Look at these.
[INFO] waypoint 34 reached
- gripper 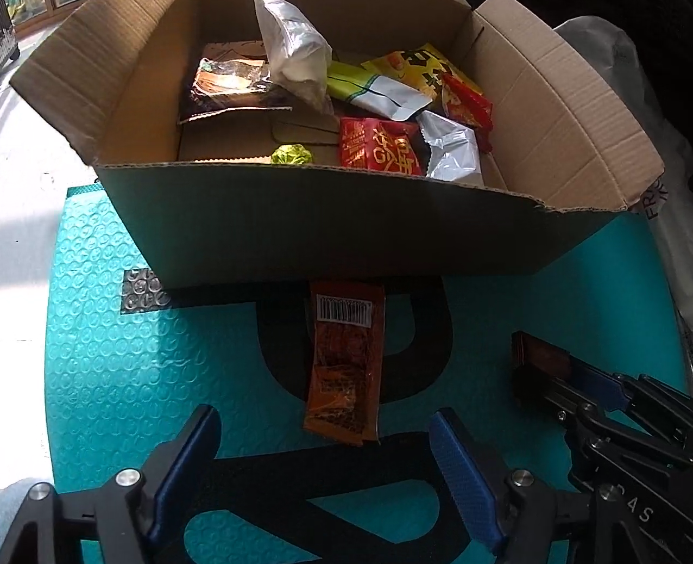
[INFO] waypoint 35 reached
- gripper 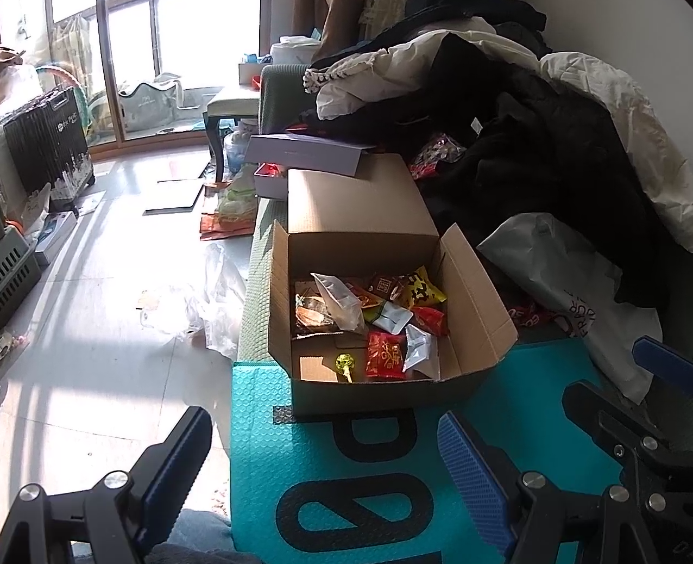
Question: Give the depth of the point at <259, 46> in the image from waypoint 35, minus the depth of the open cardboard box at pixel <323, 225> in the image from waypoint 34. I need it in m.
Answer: 1.327 m

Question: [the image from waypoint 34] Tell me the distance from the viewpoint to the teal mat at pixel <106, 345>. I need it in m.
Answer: 0.126 m

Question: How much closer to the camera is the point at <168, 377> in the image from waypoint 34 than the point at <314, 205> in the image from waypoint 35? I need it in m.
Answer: 0.379 m

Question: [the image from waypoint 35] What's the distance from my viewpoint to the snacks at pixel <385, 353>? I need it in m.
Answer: 0.412 m

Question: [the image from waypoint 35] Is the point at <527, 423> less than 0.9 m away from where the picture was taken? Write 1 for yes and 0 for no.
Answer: 1

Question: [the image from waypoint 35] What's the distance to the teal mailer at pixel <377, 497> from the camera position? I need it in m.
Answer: 0.303 m

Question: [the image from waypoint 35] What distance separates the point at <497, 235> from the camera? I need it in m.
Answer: 0.482 m

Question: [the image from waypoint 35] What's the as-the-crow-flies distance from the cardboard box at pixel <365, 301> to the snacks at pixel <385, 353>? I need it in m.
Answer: 0.087 m

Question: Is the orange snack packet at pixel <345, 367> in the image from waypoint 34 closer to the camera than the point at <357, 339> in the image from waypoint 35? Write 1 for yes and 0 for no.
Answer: 1

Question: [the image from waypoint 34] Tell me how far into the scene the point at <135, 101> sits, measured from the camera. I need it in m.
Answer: 0.095 m

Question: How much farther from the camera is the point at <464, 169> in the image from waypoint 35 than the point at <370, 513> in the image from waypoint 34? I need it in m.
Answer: 0.376 m

